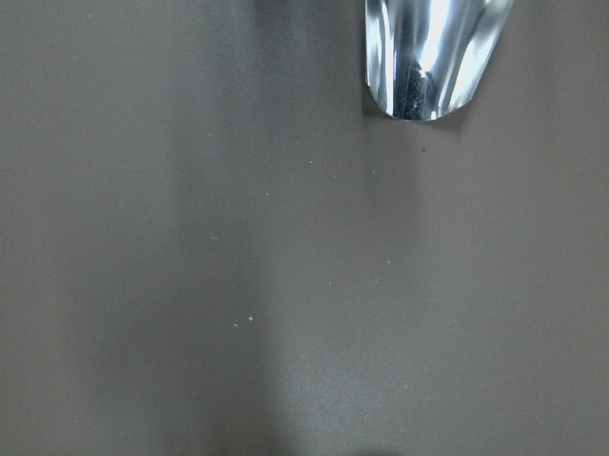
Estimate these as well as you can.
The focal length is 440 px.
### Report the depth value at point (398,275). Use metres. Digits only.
0.306

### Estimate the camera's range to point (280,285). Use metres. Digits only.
0.305

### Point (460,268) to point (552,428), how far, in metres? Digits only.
0.132

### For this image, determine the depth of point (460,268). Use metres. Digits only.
0.306

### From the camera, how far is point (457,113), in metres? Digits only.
0.305

